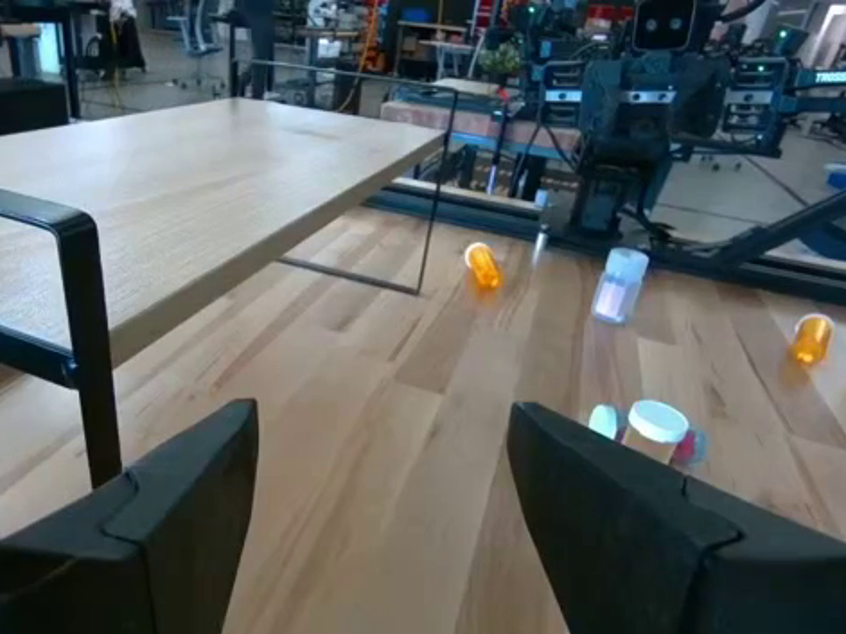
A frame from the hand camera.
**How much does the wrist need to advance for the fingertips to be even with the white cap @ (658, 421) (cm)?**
16.0

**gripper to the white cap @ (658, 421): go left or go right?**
right

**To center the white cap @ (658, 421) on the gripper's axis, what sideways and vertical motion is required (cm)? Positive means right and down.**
[14.7, 8.7]

